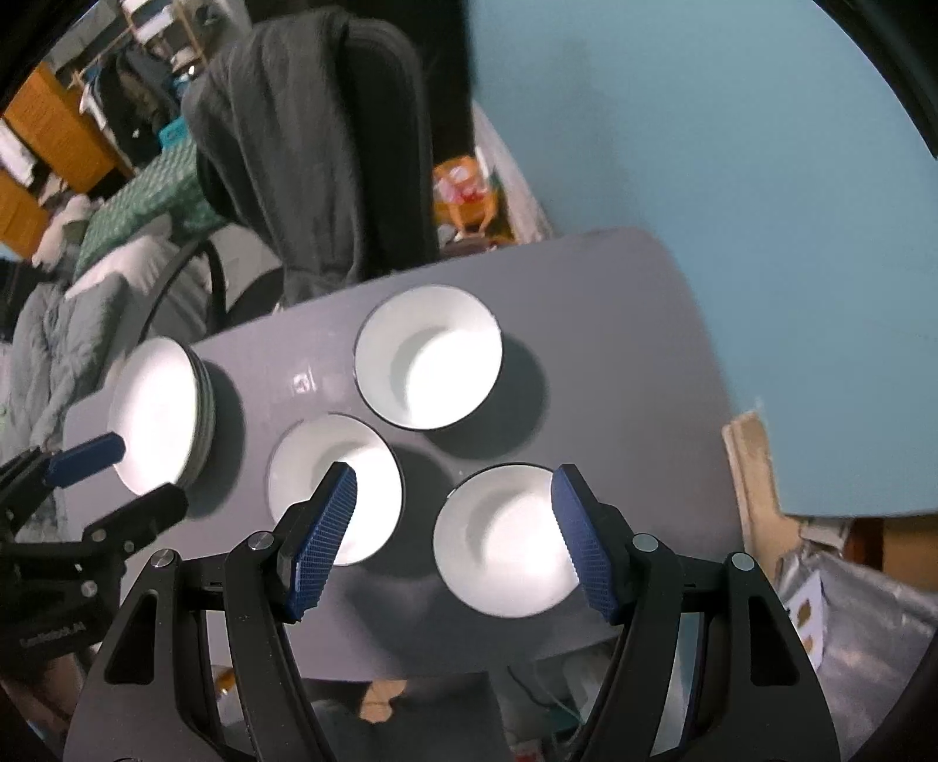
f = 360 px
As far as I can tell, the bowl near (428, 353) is 0.293 metres from the camera.
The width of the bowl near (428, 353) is 0.106 metres.
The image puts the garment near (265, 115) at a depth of 0.288 metres.
